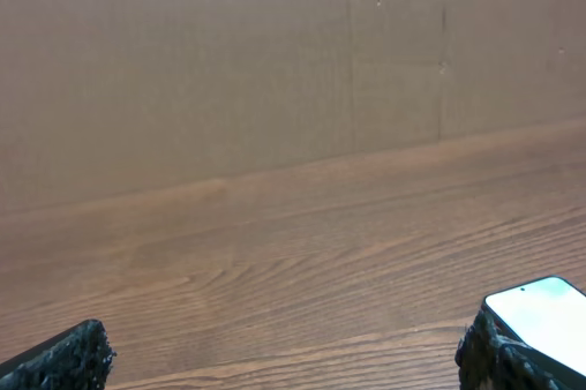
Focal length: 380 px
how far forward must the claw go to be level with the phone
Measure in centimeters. about 15.1 centimeters
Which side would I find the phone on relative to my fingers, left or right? right
